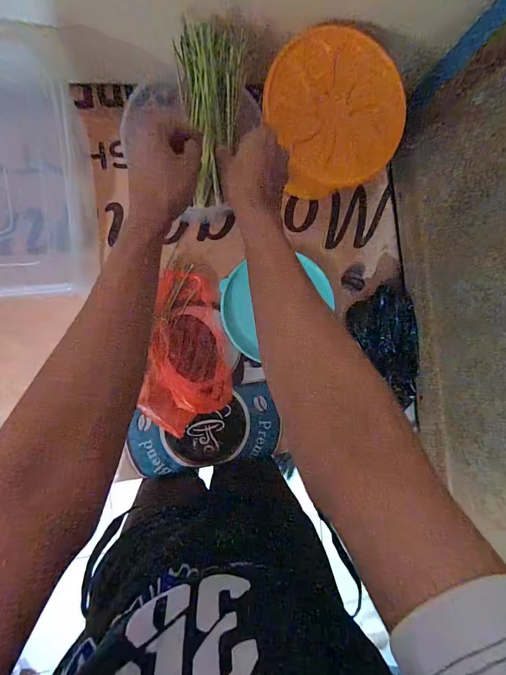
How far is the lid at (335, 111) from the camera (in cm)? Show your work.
Opposite edges: (326, 23), (325, 197)
True span ≈ 23.5 cm
Span in pixels = √((326 − 325)² + (197 − 23)²) = 174 px
Focal length ≈ 340 px
Distance = focal length × true span / span in pixels = 340 × 23.5 / 174 = 45.9 cm
